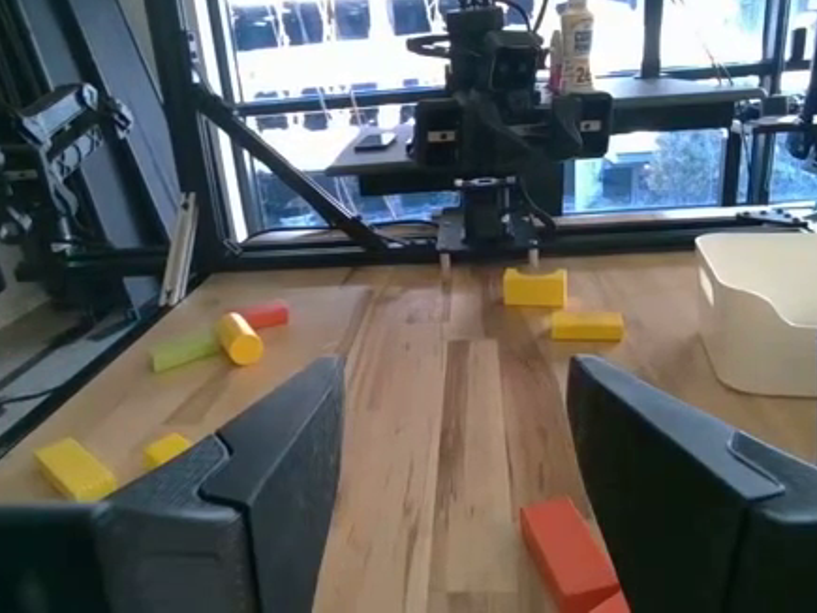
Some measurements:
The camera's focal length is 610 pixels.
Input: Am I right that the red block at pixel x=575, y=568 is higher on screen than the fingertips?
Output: no
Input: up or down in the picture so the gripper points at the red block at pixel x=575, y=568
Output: down
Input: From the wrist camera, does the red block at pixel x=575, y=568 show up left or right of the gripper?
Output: right
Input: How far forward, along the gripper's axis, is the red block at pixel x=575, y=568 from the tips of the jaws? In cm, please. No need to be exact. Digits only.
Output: 12
